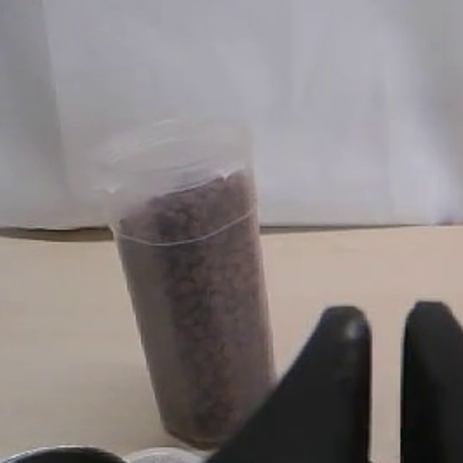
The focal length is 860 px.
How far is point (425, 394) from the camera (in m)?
0.09
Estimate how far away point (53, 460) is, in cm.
36.4
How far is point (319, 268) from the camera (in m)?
0.68
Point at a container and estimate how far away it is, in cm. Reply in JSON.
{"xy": [174, 178], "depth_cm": 43.5}
